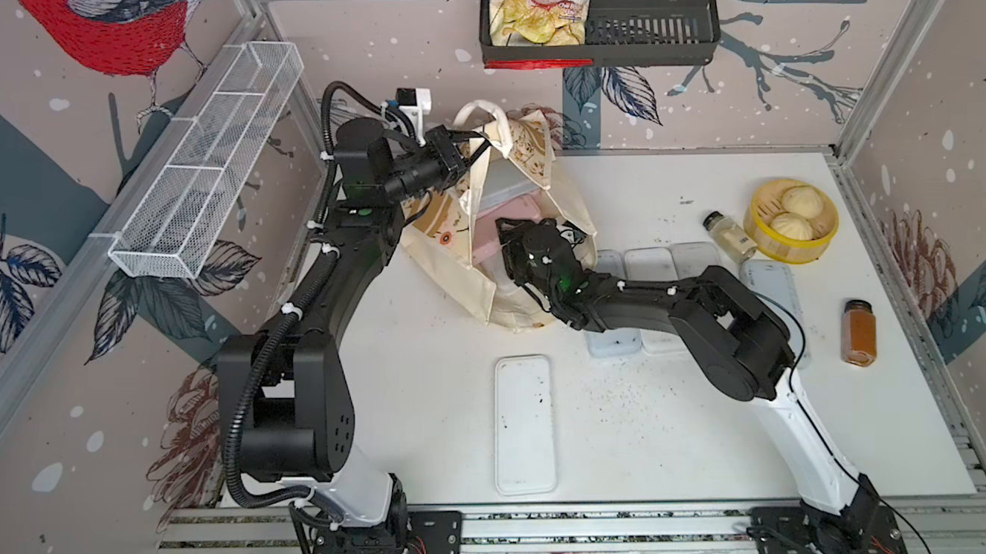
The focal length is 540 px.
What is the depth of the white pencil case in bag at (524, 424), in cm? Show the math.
Endpoints: (495, 425), (552, 422)
Actual size ≈ 8.9 cm
Size in the image = √((552 - 495)² + (425 - 422)²) = 57 px
Depth = focal length · actual size / size in the image = 540 · 8.9 / 57 = 84.3 cm
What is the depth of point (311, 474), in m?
0.47
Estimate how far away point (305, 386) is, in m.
0.45
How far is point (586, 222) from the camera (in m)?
0.90
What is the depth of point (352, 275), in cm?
56.5
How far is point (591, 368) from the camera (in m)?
0.91
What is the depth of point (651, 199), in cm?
114.6
